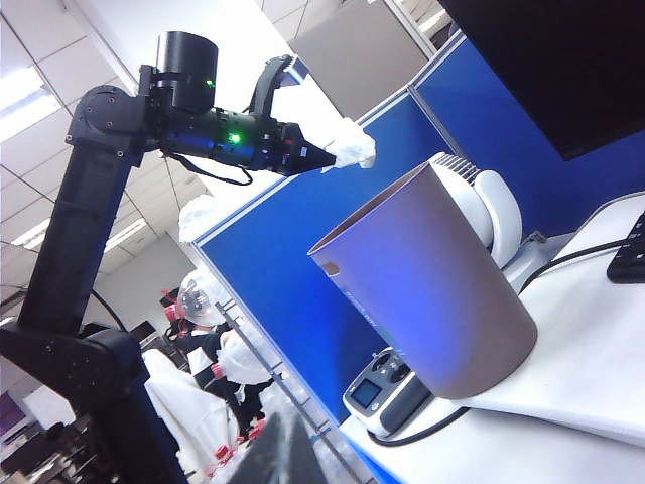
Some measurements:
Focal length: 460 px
Measured at the fingertips, my distance to the trash can is 0.431 m.
